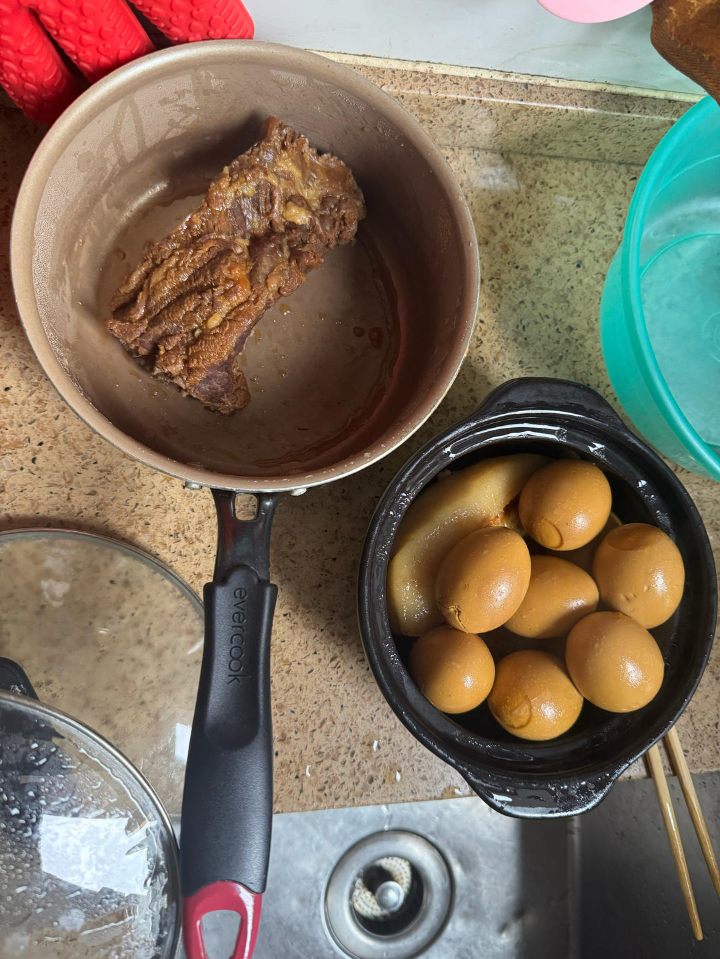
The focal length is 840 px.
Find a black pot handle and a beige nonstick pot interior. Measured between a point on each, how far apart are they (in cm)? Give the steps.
Black pot handle: pixel (545, 400), depth ≈ 38.3 cm
Beige nonstick pot interior: pixel (311, 336), depth ≈ 42.0 cm
Difference across the image ≈ 11.5 cm
Depth difference = 42.0 − 38.3 = 3.7 cm
Total distance = √(difference across the image² + depth difference²) = √(11.5² + 3.7²) = 12.1 cm
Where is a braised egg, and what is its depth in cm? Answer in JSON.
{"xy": [483, 579], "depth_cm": 36.5}
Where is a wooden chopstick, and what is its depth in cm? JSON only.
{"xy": [674, 837], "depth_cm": 43.5}
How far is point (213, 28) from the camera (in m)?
0.35
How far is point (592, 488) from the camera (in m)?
0.38
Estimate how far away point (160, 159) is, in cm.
40.3
